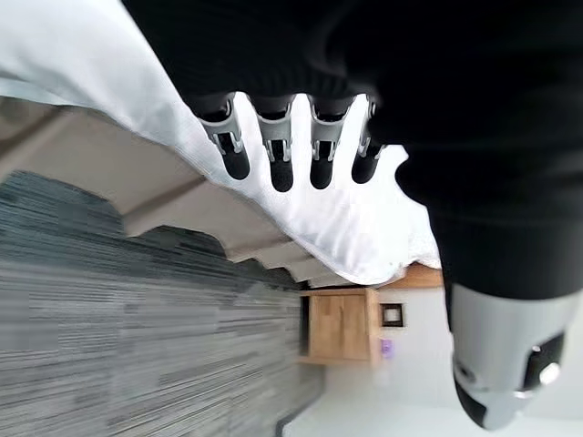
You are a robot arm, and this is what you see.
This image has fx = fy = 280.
The spot at 478,252 has a depth from the camera of 8.0 centimetres.
Measured from the camera, the closer of the spot at 25,283 and the spot at 183,404 is the spot at 25,283.
The scene depth at the spot at 565,155 is 5.8 centimetres.
The z-distance from the camera to the spot at 46,60 is 22.6 centimetres.
The distance from the camera to the spot at 523,340 is 9.2 centimetres.
The Euclidean distance from the spot at 183,404 to the spot at 108,238 measures 50.2 centimetres.
The picture puts the spot at 108,238 at a depth of 65.3 centimetres.
